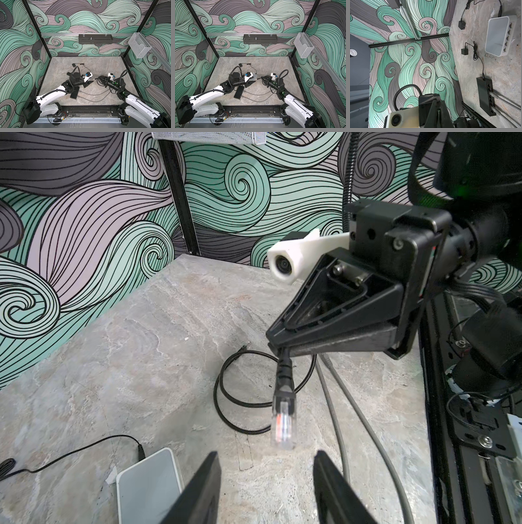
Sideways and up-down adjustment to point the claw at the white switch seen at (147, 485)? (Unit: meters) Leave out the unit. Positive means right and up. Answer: (-0.146, -0.193)
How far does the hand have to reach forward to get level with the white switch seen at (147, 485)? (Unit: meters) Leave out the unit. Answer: 0.106
